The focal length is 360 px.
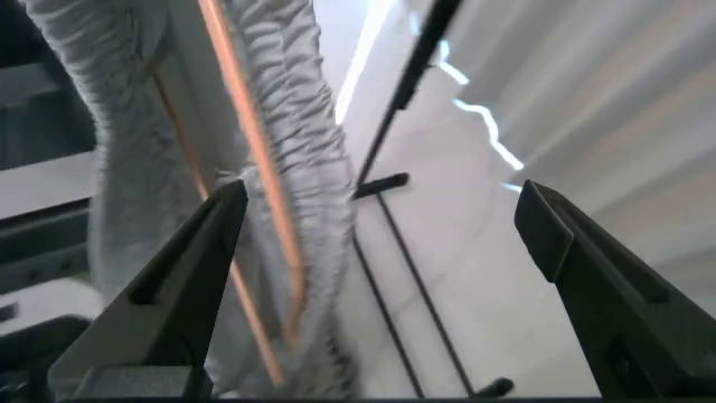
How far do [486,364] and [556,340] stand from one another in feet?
0.888

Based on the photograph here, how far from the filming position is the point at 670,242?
0.946 metres

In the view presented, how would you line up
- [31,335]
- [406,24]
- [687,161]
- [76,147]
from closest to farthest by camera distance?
1. [31,335]
2. [76,147]
3. [687,161]
4. [406,24]

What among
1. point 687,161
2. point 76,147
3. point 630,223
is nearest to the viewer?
point 76,147

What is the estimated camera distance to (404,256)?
1173 millimetres

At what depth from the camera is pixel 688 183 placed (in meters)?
0.891

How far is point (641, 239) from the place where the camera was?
102.7 cm

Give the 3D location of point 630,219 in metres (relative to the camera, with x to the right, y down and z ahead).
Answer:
(0.811, 0.054, 1.052)

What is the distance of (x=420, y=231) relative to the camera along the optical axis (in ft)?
4.026

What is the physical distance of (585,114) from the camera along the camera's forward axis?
1069mm

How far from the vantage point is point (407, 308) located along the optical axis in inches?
43.59

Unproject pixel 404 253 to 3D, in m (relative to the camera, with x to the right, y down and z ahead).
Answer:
(0.159, 0.168, 1.178)

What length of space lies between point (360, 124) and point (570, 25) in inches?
28.69

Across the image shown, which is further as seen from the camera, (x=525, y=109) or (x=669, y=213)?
(x=525, y=109)

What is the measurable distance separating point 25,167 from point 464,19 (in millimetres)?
1492

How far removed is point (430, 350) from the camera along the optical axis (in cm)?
106.5

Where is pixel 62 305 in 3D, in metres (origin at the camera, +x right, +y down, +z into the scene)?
(-0.252, 0.089, 0.307)

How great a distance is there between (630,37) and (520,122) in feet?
1.428

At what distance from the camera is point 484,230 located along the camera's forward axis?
4.198 ft

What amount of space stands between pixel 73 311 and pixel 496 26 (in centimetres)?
142.5

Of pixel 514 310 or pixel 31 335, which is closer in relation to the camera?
pixel 31 335

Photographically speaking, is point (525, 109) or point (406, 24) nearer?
point (525, 109)

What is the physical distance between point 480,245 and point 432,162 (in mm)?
348
